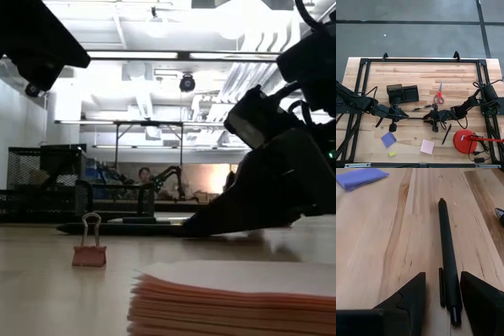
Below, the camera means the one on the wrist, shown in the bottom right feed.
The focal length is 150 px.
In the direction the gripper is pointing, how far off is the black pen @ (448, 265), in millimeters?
7 millimeters more.

